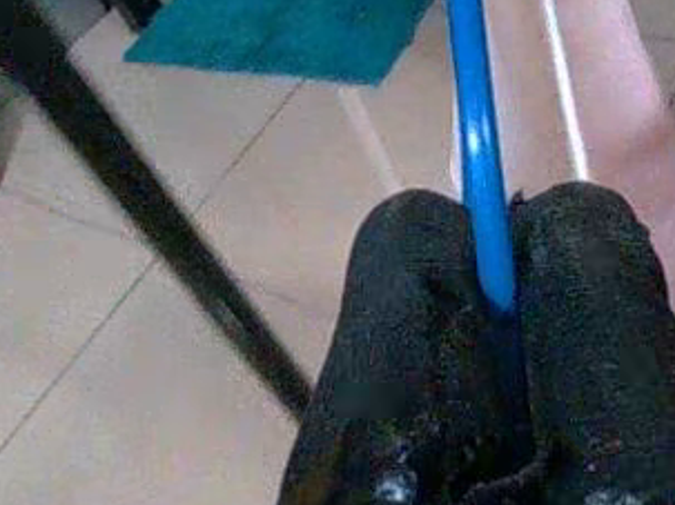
**If I'm looking through this camera, how far away is the spot at pixel 598,439? Tell me briefly.**
Close to 6.2 centimeters.

**Calculate the distance from the spot at pixel 571,230 to the spot at pixel 3,52. Tell me briefly.**
roughly 28.8 centimeters

**Estimate how far the spot at pixel 591,292 lies from the spot at pixel 553,365 in the physical scene. Tell me briefly.**
Around 0.8 centimeters.

**How far back from the lens is the spot at pixel 571,230? Tell me briefly.**
About 8.1 centimeters.

**How far from the camera would you say the spot at pixel 506,261 is? Tell me briefly.**
About 8.0 centimeters from the camera.

**In terms of depth, which comes first from the camera: the spot at pixel 3,52 or the spot at pixel 591,292? Tell me briefly.**
The spot at pixel 591,292 is the nearer one.

**Report the depth value at the spot at pixel 553,365. Tell me briefly.**
It's 6.8 centimeters away.

**how far away is the spot at pixel 629,421 from the camera in this shot
Tell me briefly.**
Looks like 6.2 centimeters.

